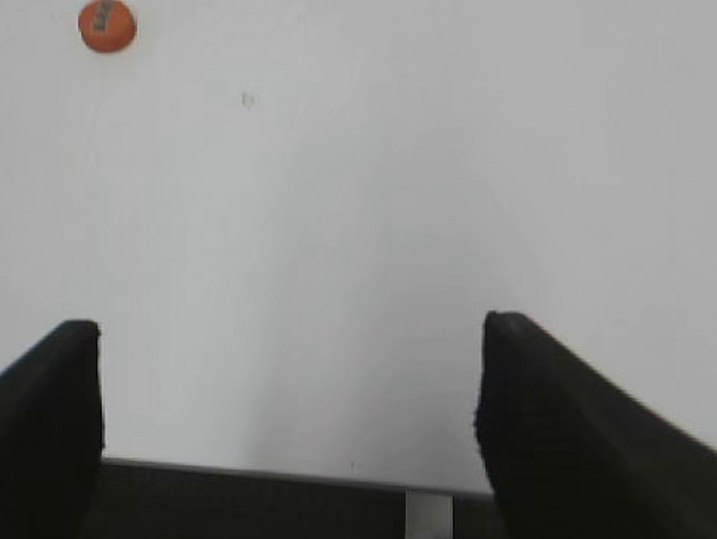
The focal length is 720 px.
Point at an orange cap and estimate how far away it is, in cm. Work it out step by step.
Position in the image: (106, 22)
Opposite edges: (81, 34), (133, 16)
Span in pixels = sqrt((133 - 81)^2 + (34 - 16)^2) = 55 px
Physical span: about 2.8 cm
Distance from the camera = focal length * physical span / span in pixels = 720 * 2.8 / 55 = 36.7 cm
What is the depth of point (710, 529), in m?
0.07
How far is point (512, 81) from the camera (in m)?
0.38
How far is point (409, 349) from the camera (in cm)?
32.6
